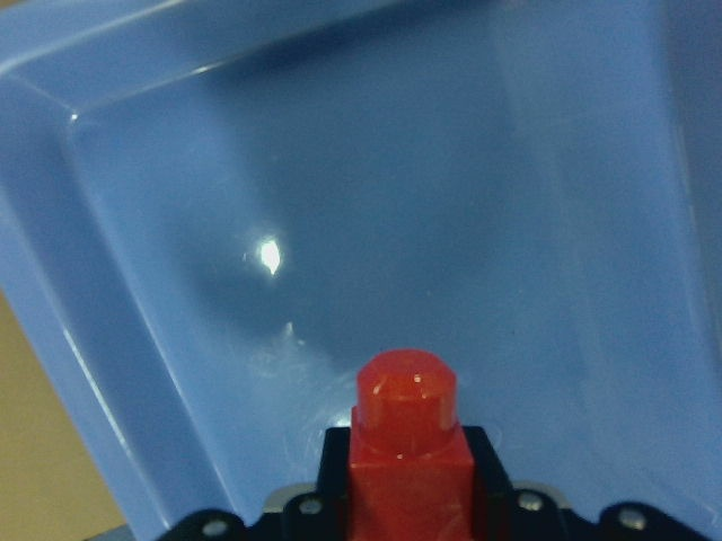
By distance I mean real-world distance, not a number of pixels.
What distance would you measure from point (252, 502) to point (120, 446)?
64 mm

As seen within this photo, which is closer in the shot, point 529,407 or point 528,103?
point 528,103

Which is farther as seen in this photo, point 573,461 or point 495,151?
point 573,461

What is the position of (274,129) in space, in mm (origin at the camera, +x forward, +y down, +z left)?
(184, -50, 31)

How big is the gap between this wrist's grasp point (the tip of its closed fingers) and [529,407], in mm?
81

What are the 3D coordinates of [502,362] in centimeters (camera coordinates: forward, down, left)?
(21.3, 3.7, -5.6)

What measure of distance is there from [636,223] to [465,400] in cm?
9.8

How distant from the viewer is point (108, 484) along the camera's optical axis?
17.9cm

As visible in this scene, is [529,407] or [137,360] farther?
[529,407]

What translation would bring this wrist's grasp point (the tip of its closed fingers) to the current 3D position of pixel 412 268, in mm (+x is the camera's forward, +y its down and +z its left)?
(40, -59, -6)

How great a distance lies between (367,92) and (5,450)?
0.629 ft

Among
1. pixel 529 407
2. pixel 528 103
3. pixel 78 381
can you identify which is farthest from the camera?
pixel 529 407

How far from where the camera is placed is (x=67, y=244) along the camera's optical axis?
0.17 m

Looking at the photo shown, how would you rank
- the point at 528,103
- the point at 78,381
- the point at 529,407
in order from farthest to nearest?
the point at 529,407
the point at 528,103
the point at 78,381

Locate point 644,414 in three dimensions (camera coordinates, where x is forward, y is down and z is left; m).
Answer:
(0.224, 0.061, -0.120)

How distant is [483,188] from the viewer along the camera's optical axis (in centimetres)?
19.7

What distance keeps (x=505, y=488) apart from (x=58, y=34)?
17.0cm

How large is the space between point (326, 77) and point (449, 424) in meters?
0.12

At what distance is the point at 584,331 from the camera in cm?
21.3

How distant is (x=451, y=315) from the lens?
206 millimetres

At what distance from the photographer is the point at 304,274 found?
0.20 m

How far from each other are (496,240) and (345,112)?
0.245 ft

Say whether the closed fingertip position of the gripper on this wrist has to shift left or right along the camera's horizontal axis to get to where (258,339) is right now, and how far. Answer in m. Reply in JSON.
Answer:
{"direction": "left", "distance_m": 0.053}

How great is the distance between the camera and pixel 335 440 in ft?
0.49

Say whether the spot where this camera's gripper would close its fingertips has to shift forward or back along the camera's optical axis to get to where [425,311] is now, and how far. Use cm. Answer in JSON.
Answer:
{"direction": "forward", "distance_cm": 4.5}

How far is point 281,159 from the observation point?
18.6 cm

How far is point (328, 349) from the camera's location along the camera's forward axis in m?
0.20
